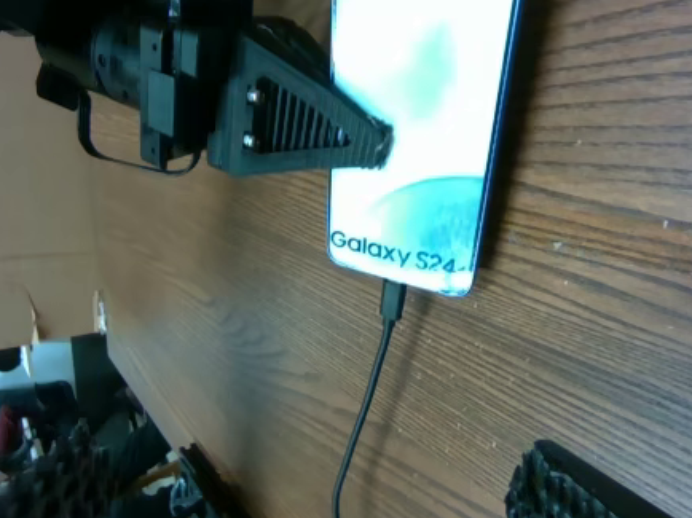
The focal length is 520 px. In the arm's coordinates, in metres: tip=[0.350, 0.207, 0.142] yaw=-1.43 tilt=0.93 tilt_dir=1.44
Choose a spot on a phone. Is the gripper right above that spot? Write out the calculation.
Phone: at (423, 43)
Spot straight below the gripper: (659, 320)
Gap right in the picture ≈ -0.089 m
Gap up in the picture ≈ 0.104 m
Picture right, in the arm's axes = (cos(yaw), sin(yaw)) = (cos(-1.43), sin(-1.43)) = (0.140, -0.990)
Picture up, in the arm's axes = (-sin(yaw), cos(yaw)) = (0.990, 0.140)
Move = gap right × picture right + gap up × picture up = -0.089 × (0.140, -0.990) + 0.104 × (0.990, 0.140) = (0.090, 0.103) m
Goal = tip + move = (0.350, 0.207) + (0.090, 0.103) = (0.440, 0.310) m
Length of the move = √(0.090² + 0.103²) = 0.137 m
Lined up (within 0.02 m)? 0.137 ≥ 0.02, so no
